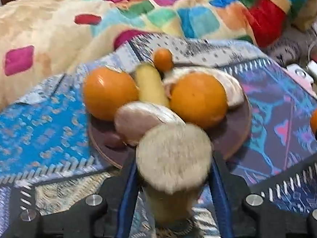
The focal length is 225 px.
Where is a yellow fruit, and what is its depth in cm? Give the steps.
Location: (150, 84)
Edges: (138, 91), (162, 83)
Span in pixels = √((162 - 138)² + (91 - 83)²) = 25 px
Actual span ≈ 3.2 cm
Depth = focal length · actual span / span in pixels = 225 · 3.2 / 25 = 28.8 cm
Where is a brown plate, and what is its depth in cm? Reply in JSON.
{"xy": [242, 122], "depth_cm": 24.5}
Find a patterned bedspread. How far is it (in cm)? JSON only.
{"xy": [53, 121], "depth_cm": 28.1}
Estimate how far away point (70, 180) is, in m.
0.214
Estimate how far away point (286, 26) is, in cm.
61.7
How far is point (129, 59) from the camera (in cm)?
45.2
